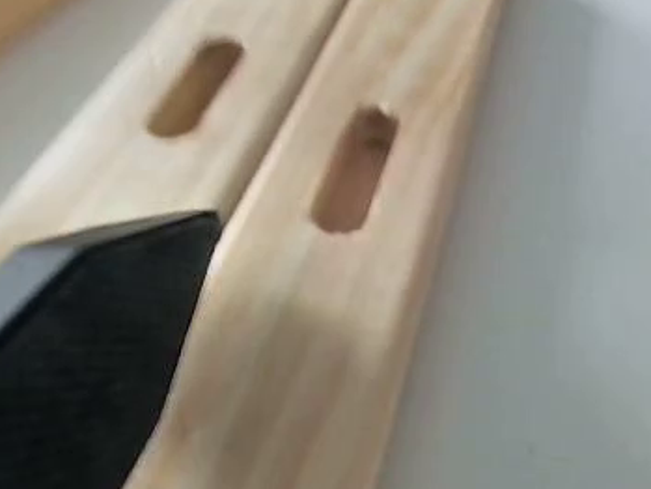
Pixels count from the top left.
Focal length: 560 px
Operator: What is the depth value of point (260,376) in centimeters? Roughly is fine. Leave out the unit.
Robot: 9
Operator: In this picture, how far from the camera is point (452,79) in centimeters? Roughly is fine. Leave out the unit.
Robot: 12
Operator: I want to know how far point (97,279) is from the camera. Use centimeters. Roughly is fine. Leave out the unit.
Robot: 7
